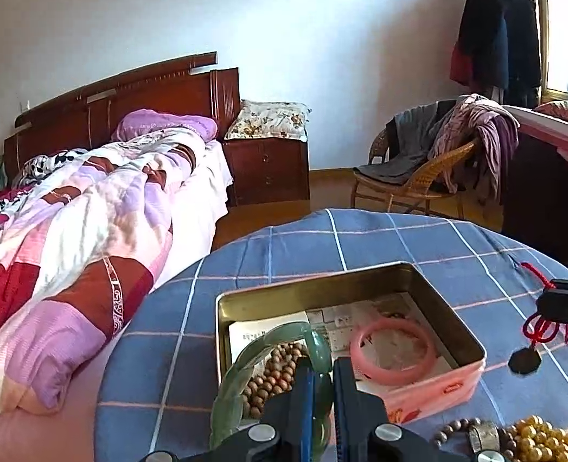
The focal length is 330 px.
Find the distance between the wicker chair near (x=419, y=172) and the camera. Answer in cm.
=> Roughly 106.5 centimetres
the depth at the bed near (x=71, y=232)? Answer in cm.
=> Roughly 69.0 centimetres
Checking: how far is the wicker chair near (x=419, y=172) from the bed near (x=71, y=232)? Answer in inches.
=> Roughly 41.6 inches
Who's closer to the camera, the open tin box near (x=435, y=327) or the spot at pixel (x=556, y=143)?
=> The open tin box near (x=435, y=327)
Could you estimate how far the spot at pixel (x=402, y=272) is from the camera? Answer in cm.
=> Roughly 32.4 centimetres
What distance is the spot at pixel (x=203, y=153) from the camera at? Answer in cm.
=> Roughly 168.6 centimetres
